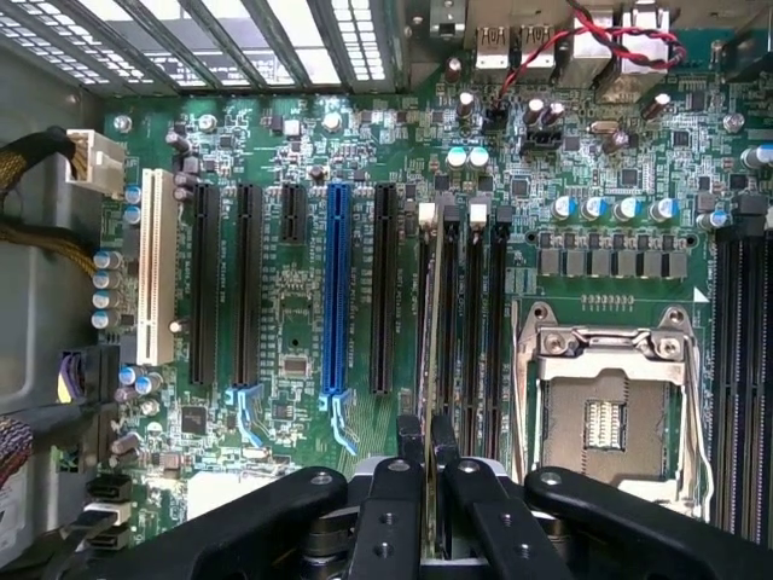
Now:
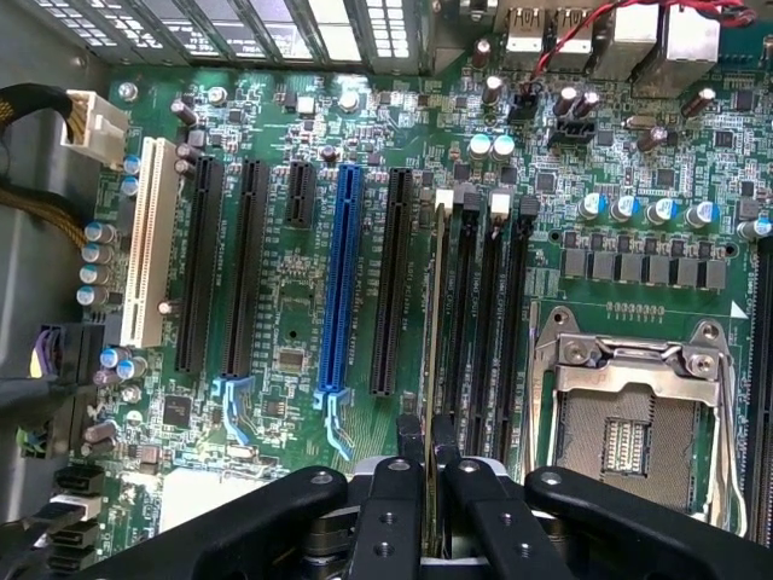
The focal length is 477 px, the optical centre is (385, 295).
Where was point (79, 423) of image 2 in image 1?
[105, 437]
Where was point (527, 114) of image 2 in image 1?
[499, 125]
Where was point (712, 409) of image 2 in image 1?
[679, 387]
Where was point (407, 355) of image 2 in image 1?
[402, 355]
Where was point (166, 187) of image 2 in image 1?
[166, 214]
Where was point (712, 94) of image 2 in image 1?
[666, 99]
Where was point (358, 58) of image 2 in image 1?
[337, 81]
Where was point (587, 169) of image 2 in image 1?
[557, 173]
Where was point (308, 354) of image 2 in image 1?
[311, 360]
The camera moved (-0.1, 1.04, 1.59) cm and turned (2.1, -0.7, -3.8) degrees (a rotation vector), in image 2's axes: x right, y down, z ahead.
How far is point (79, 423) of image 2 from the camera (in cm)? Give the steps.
In image 1: (105, 437)
Lens distortion: small
Corrected for the turn = (105, 437) rotated by (-2.1, 0.7, 3.8) degrees = (100, 436)
Parallax in x = 100 - 79 = 21 px
Pixels from centre = 100 - 385 = -285 px
Depth = (focal length * move right - pixels from centre * move ahead) / parallax = (477 * (-0.1) - (-285) * 1.59) / 21 = (-47.7 - (-453.15)) / 21 = 405.45 / 21 = 19.3 cm
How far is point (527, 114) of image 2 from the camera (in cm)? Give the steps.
In image 1: (499, 125)
Lens distortion: small
Corrected for the turn = (499, 125) rotated by (-2.1, 0.7, 3.8) degrees = (514, 152)
Parallax in y = 152 - 114 = 38 px
Pixels from centre = 152 - 295 = -143 px
Depth = (focal length * move down - pixels from centre * move ahead) / parallax = (477 * 1.04 - (-143) * 1.59) / 38 = (496.08 - (-227.37)) / 38 = 723.45 / 38 = 19.0 cm
